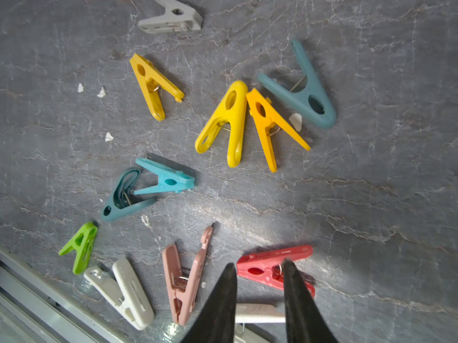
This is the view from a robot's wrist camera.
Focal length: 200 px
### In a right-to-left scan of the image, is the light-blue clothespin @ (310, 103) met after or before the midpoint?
before

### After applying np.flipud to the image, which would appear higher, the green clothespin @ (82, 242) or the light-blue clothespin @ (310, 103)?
the green clothespin

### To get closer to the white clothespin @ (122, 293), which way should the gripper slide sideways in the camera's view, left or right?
left

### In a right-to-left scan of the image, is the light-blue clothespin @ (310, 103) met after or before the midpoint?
before

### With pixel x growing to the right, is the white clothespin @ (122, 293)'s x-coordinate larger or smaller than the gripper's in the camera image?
smaller

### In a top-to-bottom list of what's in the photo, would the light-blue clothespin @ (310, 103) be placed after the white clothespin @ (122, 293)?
no

